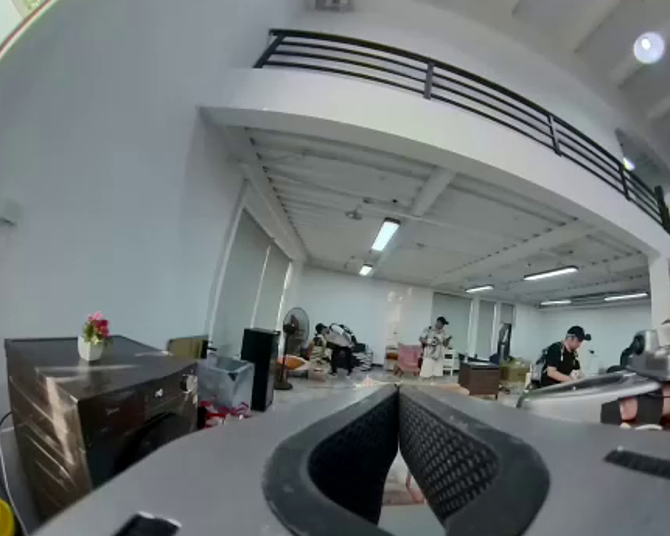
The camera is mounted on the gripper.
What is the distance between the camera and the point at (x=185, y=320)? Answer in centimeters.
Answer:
203.2
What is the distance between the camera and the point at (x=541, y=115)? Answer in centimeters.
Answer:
174.3
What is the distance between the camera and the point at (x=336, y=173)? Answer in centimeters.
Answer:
254.6
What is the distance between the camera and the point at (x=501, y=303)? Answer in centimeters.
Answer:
533.3
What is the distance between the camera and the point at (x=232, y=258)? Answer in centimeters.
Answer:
314.5
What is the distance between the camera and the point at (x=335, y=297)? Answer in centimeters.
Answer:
601.9
